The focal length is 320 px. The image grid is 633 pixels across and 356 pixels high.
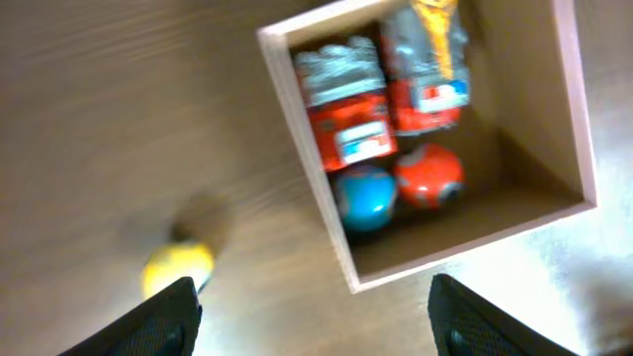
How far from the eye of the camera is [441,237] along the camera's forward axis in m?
0.257

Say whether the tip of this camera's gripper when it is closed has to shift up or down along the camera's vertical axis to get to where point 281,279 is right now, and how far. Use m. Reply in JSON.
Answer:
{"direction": "down", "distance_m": 0.072}

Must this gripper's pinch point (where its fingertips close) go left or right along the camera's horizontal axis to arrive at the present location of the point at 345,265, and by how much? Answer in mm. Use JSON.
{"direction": "right", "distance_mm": 22}

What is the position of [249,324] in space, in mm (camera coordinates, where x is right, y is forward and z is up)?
(-73, 345, -158)

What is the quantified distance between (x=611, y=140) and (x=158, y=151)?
45.8cm

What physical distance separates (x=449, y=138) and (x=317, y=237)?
0.164 meters

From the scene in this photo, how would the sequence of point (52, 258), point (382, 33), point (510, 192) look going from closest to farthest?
point (382, 33) → point (510, 192) → point (52, 258)

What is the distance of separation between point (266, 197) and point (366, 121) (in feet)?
0.442

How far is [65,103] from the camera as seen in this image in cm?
29.9

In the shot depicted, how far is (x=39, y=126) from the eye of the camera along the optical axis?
301mm

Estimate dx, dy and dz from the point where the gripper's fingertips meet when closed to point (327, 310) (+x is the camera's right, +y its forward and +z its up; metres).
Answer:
(0.012, 0.252, -0.109)

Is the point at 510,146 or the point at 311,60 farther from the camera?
the point at 510,146

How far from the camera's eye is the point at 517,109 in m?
0.279

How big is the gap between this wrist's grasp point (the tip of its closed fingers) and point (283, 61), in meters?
0.162

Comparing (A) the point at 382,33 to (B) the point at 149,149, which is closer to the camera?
(A) the point at 382,33

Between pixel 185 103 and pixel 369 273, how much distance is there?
22.7cm

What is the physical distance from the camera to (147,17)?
0.952 feet

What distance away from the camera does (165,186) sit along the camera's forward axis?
0.313 meters

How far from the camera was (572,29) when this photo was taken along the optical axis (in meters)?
0.213

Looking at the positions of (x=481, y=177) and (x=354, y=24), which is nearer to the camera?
(x=354, y=24)

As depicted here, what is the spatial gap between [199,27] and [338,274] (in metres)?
0.279

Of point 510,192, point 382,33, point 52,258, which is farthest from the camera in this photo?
point 52,258

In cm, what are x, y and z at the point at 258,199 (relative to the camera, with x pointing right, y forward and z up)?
(-5.9, 32.0, -2.0)

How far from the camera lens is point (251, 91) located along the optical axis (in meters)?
0.306

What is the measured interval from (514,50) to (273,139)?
0.729 feet

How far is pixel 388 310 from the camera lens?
351 mm

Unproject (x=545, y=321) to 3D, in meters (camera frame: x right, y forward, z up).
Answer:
(0.262, 0.365, -0.165)
